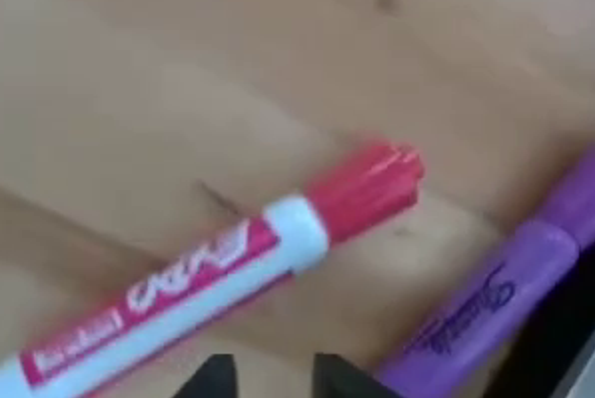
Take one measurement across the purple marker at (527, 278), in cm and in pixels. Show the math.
Actual size ≈ 1.5 cm
Endpoints: (499, 251), (544, 295)
Apparent size = sqrt((544 - 499)^2 + (295 - 251)^2) = 63 px
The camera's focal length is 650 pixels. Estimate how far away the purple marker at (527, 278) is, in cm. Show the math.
Distance from the camera = focal length * actual size / apparent size = 650 * 1.5 / 63 = 15.5 cm
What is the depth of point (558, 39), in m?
0.153
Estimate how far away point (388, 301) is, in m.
0.166
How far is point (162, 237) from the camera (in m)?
0.151
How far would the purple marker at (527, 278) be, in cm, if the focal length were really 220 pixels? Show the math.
Distance from the camera = focal length * actual size / apparent size = 220 * 1.5 / 63 = 5.2 cm
